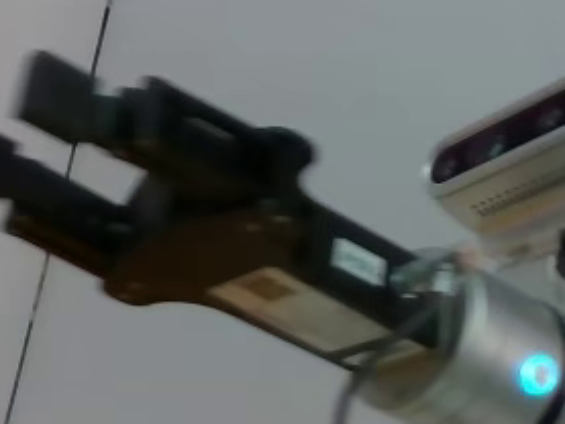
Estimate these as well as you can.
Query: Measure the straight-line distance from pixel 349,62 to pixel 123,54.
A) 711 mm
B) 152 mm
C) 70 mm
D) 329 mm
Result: B
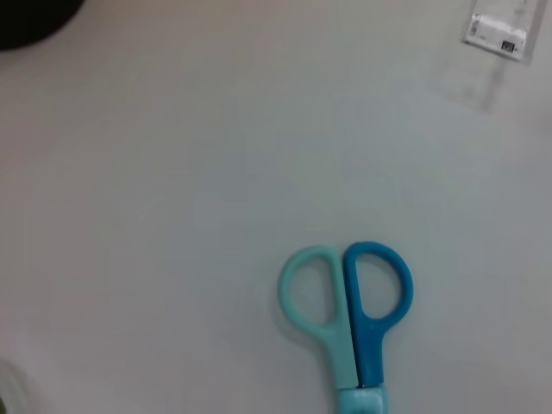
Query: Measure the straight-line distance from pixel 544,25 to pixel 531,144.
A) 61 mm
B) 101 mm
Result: A
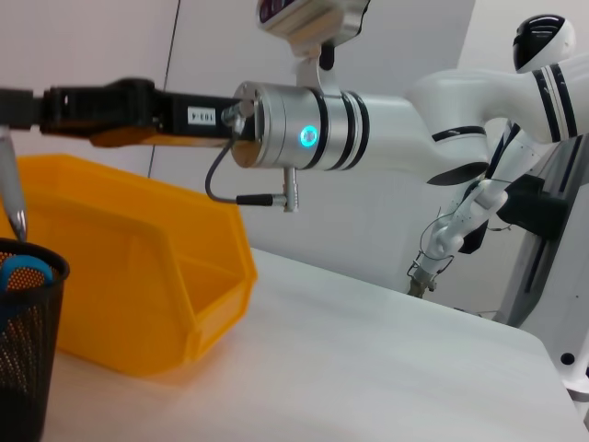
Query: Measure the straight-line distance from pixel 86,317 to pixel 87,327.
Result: 8 mm
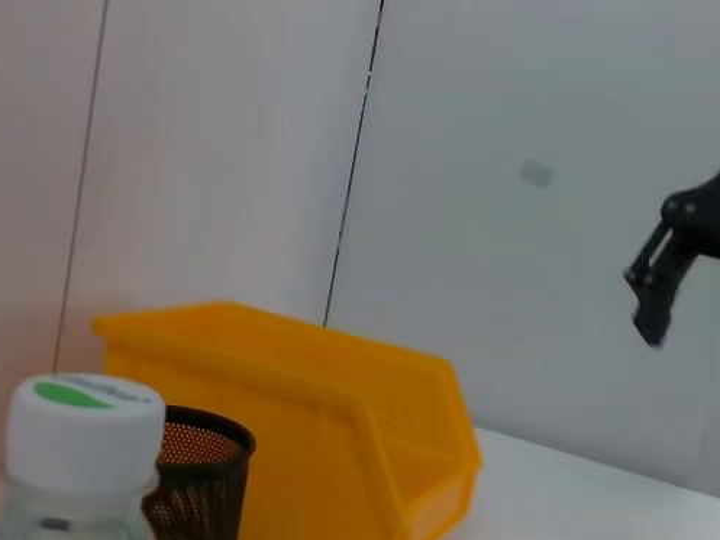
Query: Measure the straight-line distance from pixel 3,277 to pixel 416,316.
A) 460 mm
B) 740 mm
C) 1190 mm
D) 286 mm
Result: A
